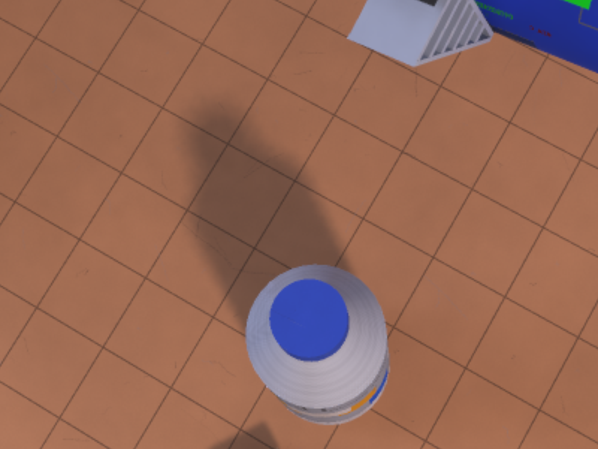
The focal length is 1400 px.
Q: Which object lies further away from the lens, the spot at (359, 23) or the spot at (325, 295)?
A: The spot at (325, 295)
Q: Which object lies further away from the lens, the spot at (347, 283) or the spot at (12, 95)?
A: The spot at (12, 95)
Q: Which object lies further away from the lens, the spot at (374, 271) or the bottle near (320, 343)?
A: The spot at (374, 271)
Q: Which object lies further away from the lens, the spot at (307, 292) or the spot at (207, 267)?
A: The spot at (207, 267)
